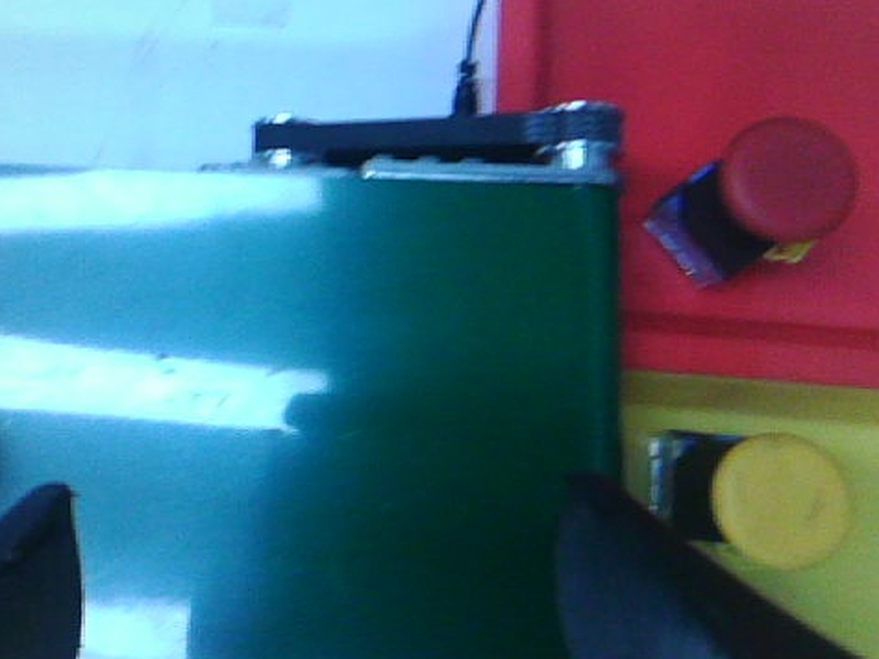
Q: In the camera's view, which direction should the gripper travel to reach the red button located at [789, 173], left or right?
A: Right
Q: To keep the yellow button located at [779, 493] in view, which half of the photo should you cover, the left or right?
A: Left
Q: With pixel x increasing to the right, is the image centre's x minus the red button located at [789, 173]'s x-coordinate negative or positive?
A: Negative
